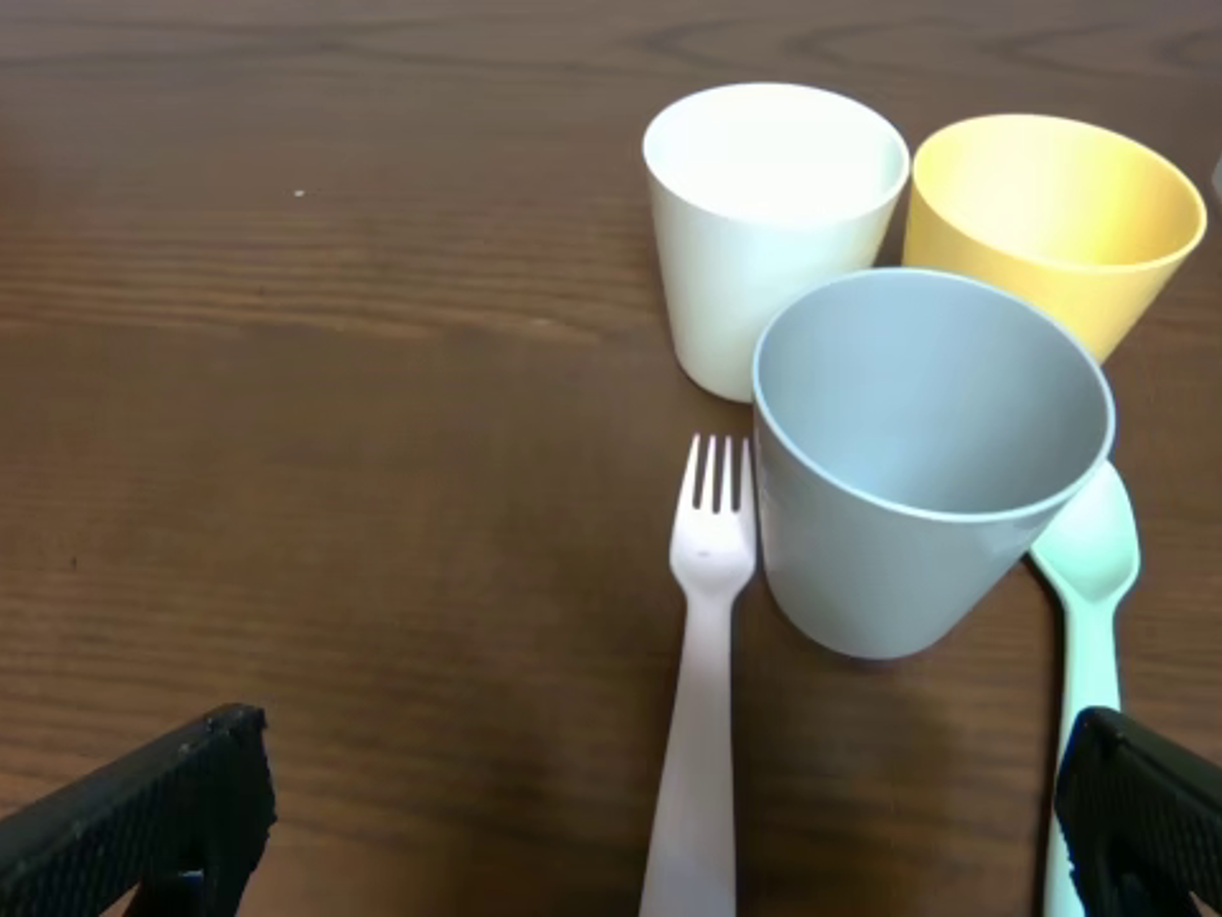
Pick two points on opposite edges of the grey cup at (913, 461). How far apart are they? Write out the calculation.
Real size ≈ 7.4 cm
Edges: (769, 325), (1017, 559)
Size in pixels = √((1017 − 769)² + (559 − 325)²) = 341 px
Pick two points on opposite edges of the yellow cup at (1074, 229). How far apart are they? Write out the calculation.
Real size ≈ 7.6 cm
Edges: (918, 151), (1170, 277)
Size in pixels = √((1170 − 918)² + (277 − 151)²) = 282 px
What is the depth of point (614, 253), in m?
0.344
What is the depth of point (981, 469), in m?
0.218
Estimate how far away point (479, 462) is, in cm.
27.5
